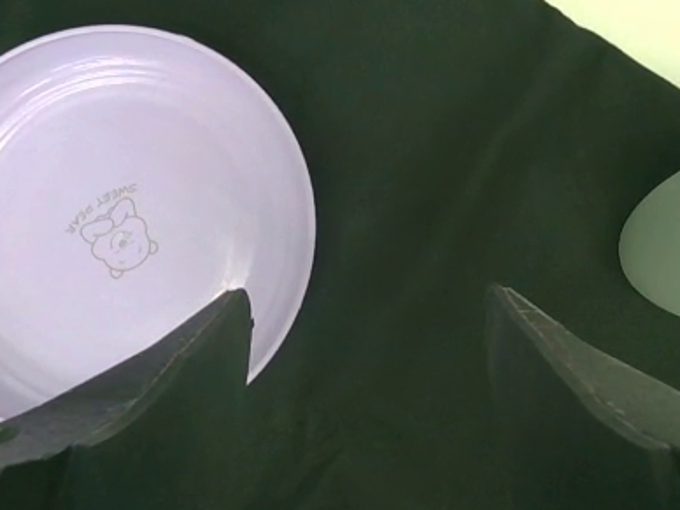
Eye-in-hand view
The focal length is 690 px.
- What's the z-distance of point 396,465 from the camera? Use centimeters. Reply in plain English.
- Relative to the camera, point 396,465 sits at a depth of 33.1 centimeters.
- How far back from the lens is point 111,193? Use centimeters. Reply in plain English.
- The range from the camera to point 111,193 is 34.5 centimeters.
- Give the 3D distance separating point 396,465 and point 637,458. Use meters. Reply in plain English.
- The estimated distance from point 637,458 to point 396,465 is 0.278 meters.
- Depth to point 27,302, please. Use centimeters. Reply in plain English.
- Point 27,302 appears at a camera distance of 34.1 centimeters.
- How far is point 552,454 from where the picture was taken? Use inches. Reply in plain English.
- In this image, the depth of point 552,454 is roughly 3.8 inches.
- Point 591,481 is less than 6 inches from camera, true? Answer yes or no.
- yes
